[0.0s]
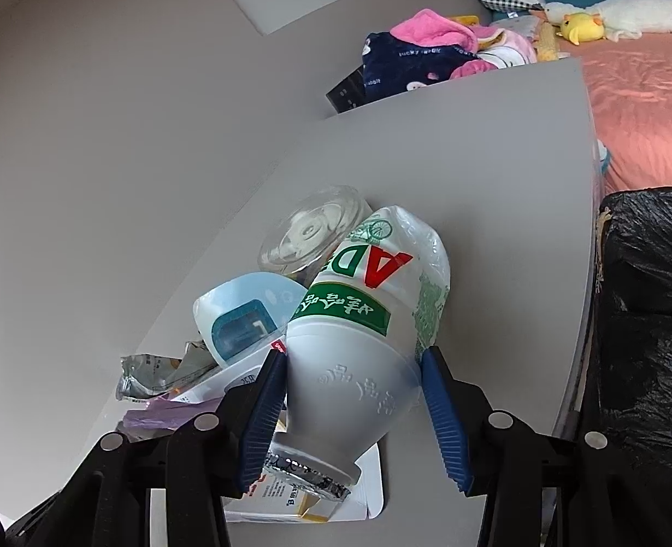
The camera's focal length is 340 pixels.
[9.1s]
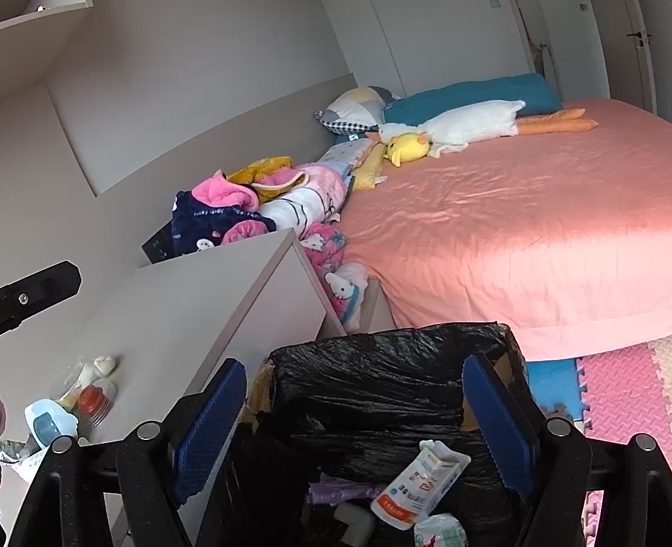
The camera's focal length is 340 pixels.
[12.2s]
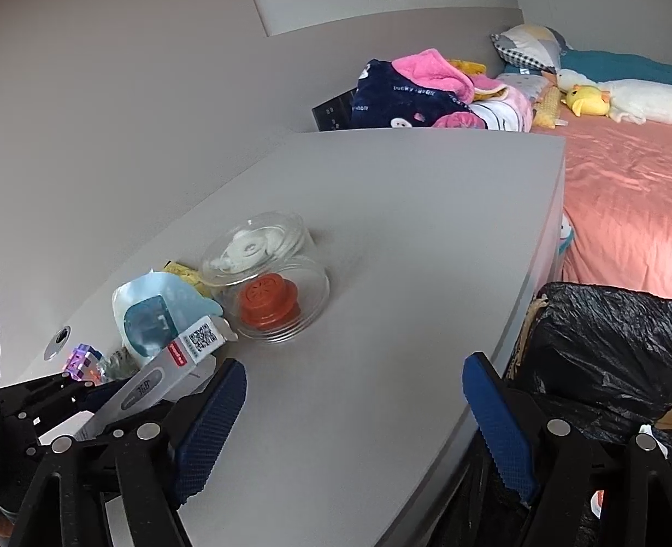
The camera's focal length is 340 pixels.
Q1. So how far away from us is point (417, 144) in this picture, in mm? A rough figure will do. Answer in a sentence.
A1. It's roughly 426 millimetres from the lens.

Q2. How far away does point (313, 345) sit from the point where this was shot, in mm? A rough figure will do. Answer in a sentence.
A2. It's about 223 millimetres away.

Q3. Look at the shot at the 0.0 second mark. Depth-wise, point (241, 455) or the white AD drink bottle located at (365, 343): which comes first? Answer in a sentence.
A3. Pretty sure it's point (241, 455).

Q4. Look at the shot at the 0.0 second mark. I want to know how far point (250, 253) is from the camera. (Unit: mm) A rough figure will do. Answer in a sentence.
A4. It's roughly 398 millimetres from the lens.

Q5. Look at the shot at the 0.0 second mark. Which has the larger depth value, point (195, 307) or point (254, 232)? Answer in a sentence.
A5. My answer is point (254, 232).

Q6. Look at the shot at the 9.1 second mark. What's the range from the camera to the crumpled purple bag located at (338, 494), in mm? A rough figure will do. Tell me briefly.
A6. About 417 millimetres.

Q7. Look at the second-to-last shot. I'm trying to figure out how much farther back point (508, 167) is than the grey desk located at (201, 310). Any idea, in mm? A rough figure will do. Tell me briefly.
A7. 651 millimetres, approximately.

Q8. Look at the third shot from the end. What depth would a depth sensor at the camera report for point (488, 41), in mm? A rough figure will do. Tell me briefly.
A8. 659 millimetres, roughly.

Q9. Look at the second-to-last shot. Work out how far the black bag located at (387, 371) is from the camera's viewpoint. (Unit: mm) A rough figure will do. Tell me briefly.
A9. Around 406 millimetres.

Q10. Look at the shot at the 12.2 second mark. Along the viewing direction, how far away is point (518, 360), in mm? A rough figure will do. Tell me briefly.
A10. Close to 273 millimetres.

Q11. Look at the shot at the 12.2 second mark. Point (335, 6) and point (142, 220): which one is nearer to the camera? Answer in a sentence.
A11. Point (142, 220) is closer to the camera.

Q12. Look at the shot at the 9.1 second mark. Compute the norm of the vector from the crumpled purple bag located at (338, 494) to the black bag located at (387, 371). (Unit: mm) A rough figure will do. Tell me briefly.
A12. roughly 212 millimetres

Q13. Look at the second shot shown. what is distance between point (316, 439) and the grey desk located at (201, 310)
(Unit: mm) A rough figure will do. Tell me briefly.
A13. About 251 millimetres, straight-line.

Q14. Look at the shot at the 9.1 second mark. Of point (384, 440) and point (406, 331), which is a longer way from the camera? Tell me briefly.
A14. Probably point (384, 440).

